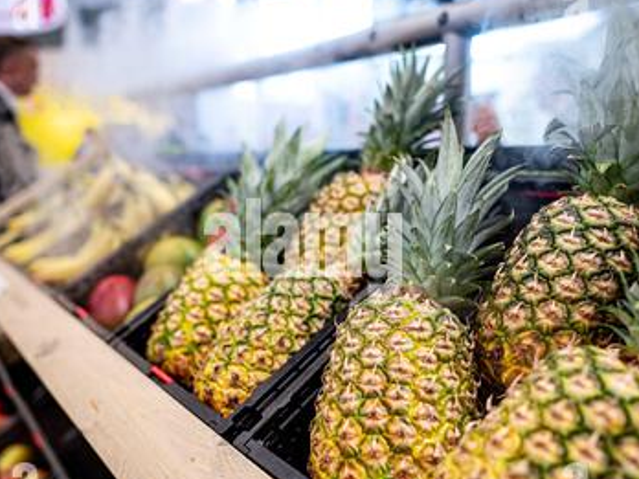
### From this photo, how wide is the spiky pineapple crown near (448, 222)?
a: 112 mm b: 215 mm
a

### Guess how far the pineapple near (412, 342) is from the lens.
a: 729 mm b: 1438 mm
a

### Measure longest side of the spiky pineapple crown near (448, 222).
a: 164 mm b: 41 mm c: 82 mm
a

